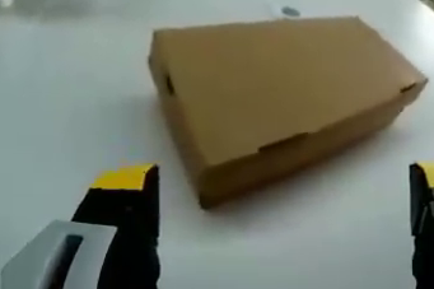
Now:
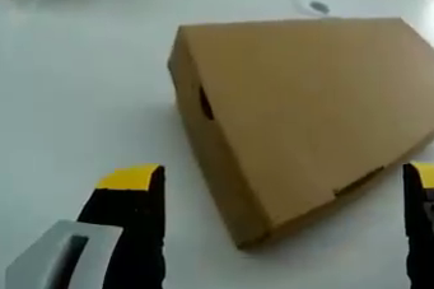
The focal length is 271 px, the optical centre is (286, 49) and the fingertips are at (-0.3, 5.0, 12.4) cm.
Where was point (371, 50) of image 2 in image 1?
[326, 46]
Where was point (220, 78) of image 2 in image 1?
[189, 74]
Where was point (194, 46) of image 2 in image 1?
[166, 48]
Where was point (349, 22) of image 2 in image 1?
[308, 21]
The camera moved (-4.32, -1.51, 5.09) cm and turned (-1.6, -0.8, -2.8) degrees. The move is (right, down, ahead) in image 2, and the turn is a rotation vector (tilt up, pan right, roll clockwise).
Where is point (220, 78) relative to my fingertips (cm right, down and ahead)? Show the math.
In image 1: (189, 74)
Lens distortion: too large to triangulate
Depth ≈ 16.8 cm
Right of the camera = (x - centre x) * depth / focal length = (220 - 286) * 16.8 / 271 = -4.1 cm
Down from the camera = (y - centre y) * depth / focal length = (78 - 49) * 16.8 / 271 = 1.8 cm
Offset = (right, down, depth) - fingertips = (-4.1, 1.8, 16.8) - (-0.3, 5.0, 12.4) = (-3.8, -3.2, 4.4) cm
If I closed now, would that point be between the fingertips? no
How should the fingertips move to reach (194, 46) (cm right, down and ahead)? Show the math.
In image 1: (166, 48)
Lens distortion: too large to triangulate
Depth ≈ 18.2 cm
Right of the camera ≈ -6.5 cm
Down from the camera ≈ -0.2 cm
Offset = (right, down, depth) - fingertips = (-6.5, -0.2, 18.2) - (-0.3, 5.0, 12.4) = (-6.2, -5.2, 5.8) cm
If I closed now, would that point be between the fingertips? no
